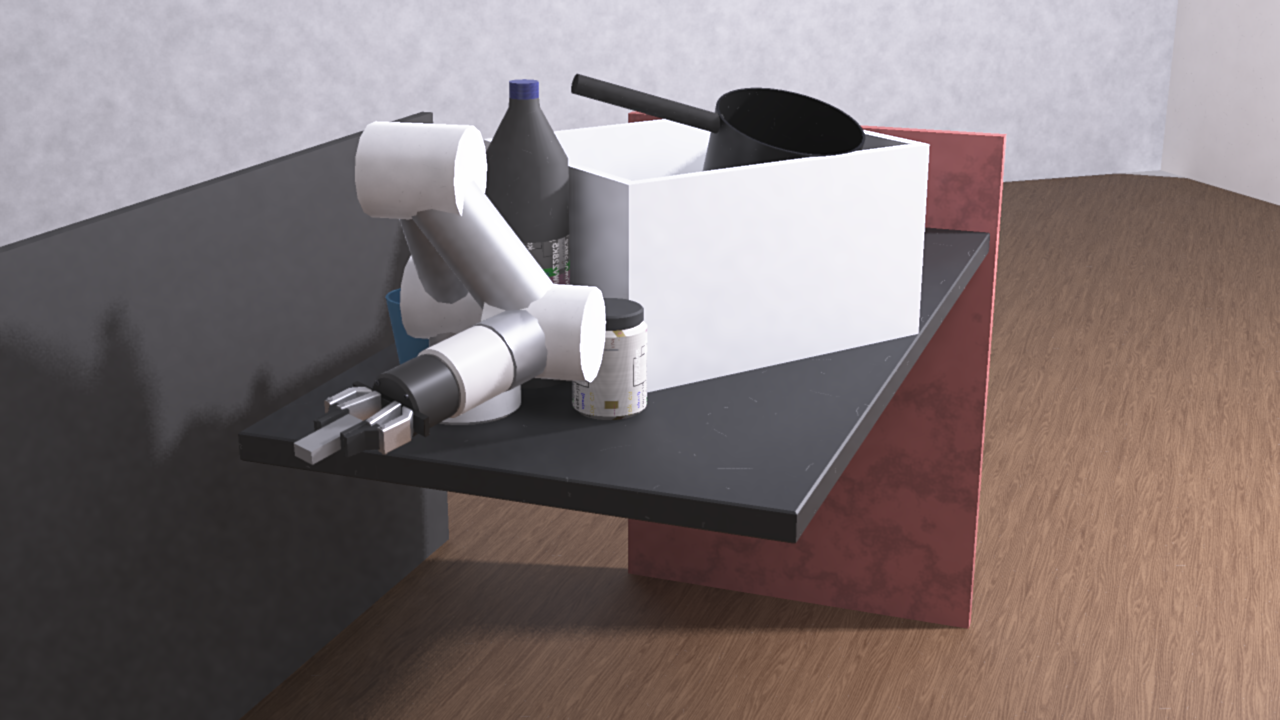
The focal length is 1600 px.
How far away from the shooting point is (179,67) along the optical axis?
4.769m

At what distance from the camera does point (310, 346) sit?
232.7cm

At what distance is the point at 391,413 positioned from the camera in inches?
51.50

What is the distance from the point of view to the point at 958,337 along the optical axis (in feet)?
7.836

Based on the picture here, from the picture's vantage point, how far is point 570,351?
1.413 m

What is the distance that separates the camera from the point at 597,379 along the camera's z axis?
5.089ft

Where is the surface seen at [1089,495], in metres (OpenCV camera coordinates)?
(0.854, 0.257, 3.036)

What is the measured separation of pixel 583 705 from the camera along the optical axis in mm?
2294

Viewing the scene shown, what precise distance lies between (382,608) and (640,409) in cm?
114.5

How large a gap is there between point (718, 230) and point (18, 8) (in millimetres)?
3579

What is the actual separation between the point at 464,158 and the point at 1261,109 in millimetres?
4746

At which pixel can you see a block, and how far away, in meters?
(323, 440), 1.275 meters

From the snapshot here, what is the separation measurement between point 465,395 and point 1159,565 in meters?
1.765

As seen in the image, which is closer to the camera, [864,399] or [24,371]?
[864,399]

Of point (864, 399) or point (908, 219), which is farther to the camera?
point (908, 219)

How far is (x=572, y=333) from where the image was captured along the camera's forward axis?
141.0 centimetres

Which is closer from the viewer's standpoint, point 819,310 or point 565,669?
point 819,310

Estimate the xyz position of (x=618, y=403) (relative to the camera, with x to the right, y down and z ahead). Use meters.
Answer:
(-0.021, 0.042, 1.558)
